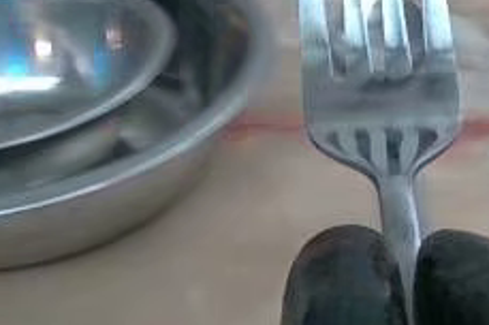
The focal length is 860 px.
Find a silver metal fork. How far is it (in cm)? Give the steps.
Location: (381, 75)
Endpoints: (304, 87), (457, 76)
Apparent size = √((457 − 304)² + (87 − 76)²) = 153 px
Physical size ≈ 2.3 cm
Distance = focal length × physical size / apparent size = 860 × 2.3 / 153 = 12.9 cm
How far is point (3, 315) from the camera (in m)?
0.227
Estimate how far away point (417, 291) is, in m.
0.091
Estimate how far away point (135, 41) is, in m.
0.266
